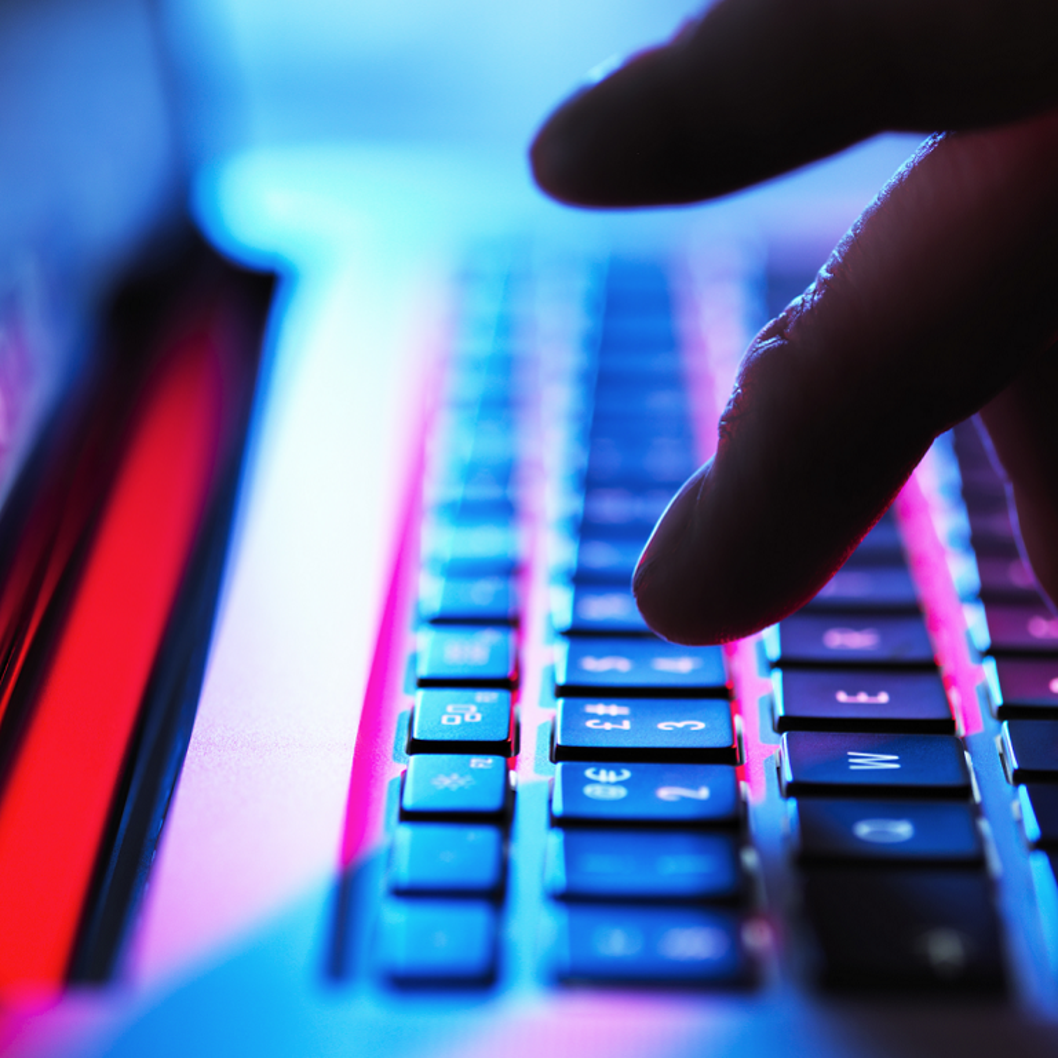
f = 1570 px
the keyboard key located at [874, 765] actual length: 1.6 centimeters
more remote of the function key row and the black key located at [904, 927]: the function key row
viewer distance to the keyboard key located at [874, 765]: 13.7 centimeters
